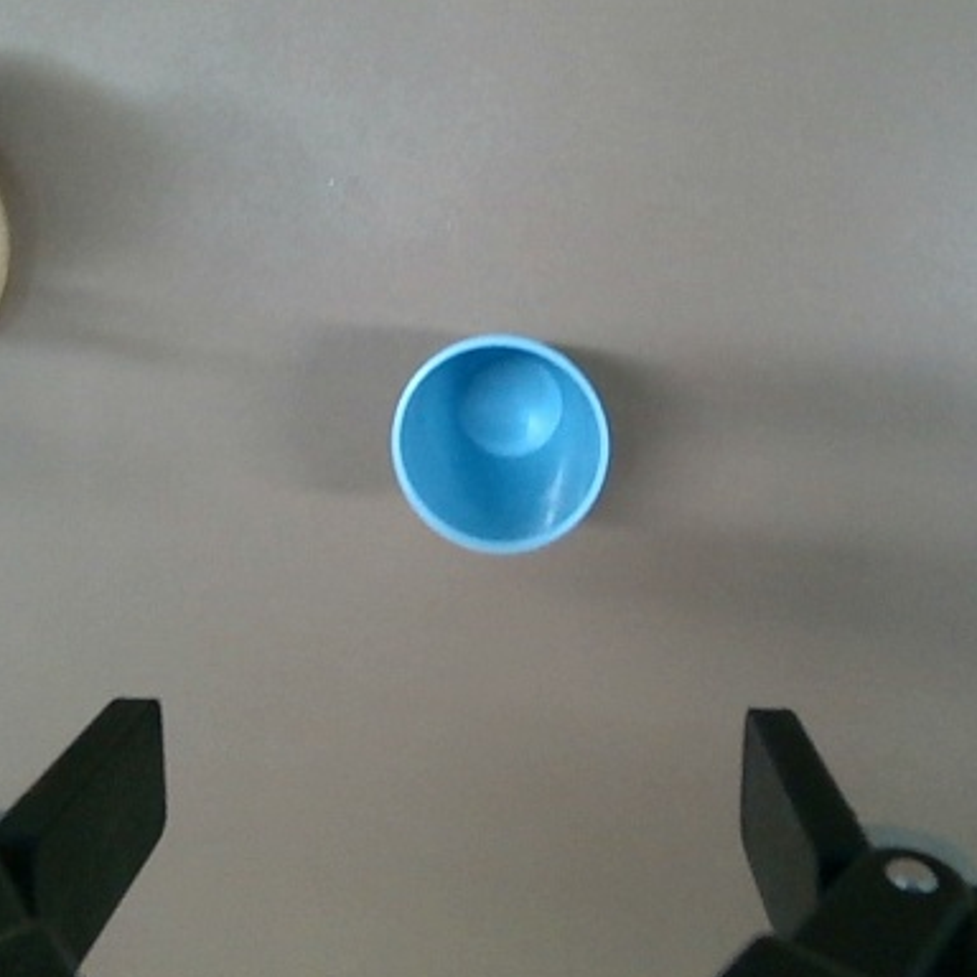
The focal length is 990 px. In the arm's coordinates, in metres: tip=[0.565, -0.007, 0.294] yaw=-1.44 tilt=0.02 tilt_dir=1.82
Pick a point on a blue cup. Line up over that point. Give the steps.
Blue cup: pixel (499, 436)
Spot straight below the gripper: (508, 474)
Gap right in the image ~ -0.004 m
Gap up in the image ~ 0.014 m
Image right, in the arm's axes = (cos(yaw), sin(yaw)) = (cos(-1.44), sin(-1.44)) = (0.130, -0.991)
Image up, in the arm's axes = (-sin(yaw), cos(yaw)) = (0.991, 0.130)
Move = gap right * image right + gap up * image up = -0.004 * (0.130, -0.991) + 0.014 * (0.991, 0.130) = (0.013, 0.006) m
Goal = tip + move = (0.565, -0.007) + (0.013, 0.006) = (0.578, -0.001) m
Distance to move = sqrt(0.013**2 + 0.006**2) = 0.014 m
Lined up before moving (within 0.02 m)? 0.014 < 0.02, so yes
